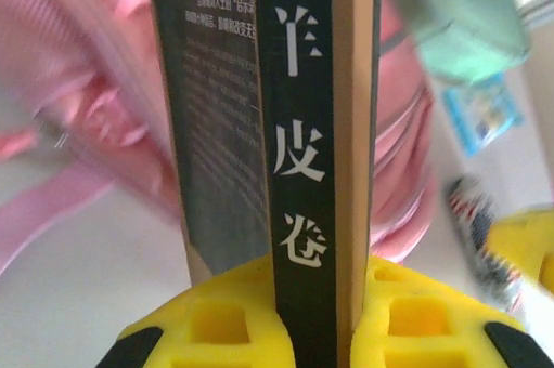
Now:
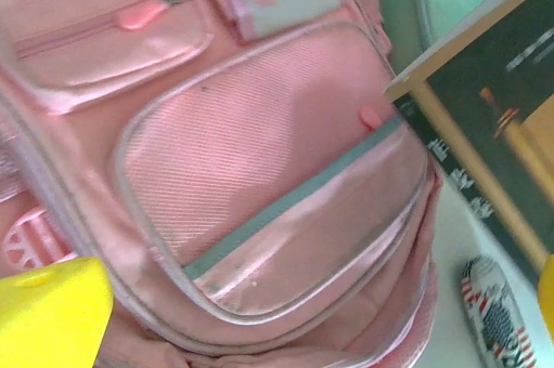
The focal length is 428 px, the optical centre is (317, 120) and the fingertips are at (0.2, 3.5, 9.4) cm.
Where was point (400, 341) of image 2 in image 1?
[408, 218]
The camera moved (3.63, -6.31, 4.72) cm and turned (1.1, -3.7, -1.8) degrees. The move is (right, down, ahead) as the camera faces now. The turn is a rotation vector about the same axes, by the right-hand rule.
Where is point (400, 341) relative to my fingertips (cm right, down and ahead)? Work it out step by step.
In image 1: (408, 218)
Lens distortion: small
Without the rotation = (408, 218) rotated by (-1.1, 3.7, 1.8) degrees = (434, 232)
Disparity in y = 232 - 341 = -109 px
Pixels from centre = 232 - 120 = 112 px
Depth = (focal length * move down - pixels from centre * move ahead) / disparity = (428 * (-6.31) - 112 * 4.72) / (-109) = (-2700.68 - 528.64) / (-109) = -3229.32 / (-109) = 29.6 cm
Right of the camera ≈ 5.8 cm
Down from the camera ≈ 15.5 cm
From the fingertips = (right, down, depth) - fingertips = (5.8, 15.5, 29.6) - (0.2, 3.5, 9.4) = (5.6, 12.0, 20.2) cm
Would the fingertips close on that exact spot? no
